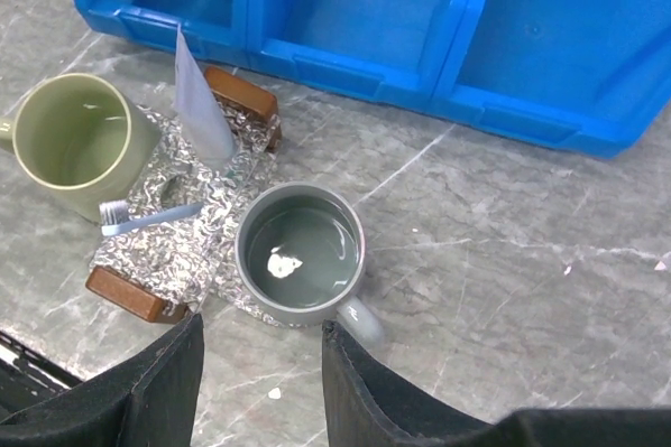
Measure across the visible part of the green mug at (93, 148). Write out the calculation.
Actual size ≈ 10.2 cm
Opposite edges: (26, 98), (136, 181)
Size in the image = sqrt((136 - 26)^2 + (181 - 98)^2) = 138 px
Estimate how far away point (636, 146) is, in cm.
41.3
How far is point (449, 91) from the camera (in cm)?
36.5
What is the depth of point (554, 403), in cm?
38.9
